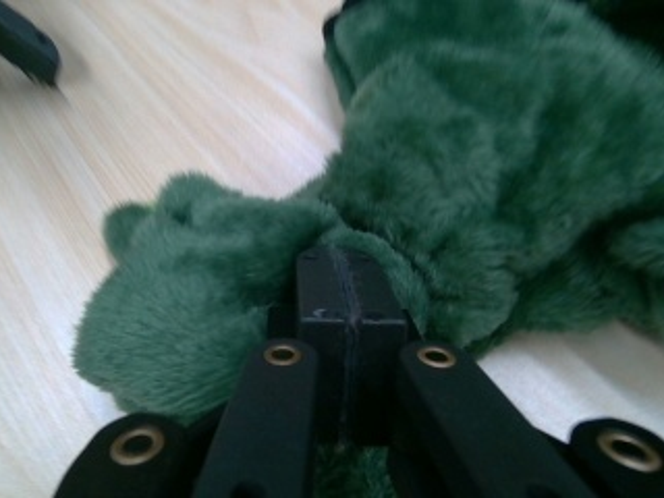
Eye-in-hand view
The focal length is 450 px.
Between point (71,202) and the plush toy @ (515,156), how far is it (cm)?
15.1 cm
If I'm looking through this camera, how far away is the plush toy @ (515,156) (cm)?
11.6 cm
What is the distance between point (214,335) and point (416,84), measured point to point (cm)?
9.1 cm
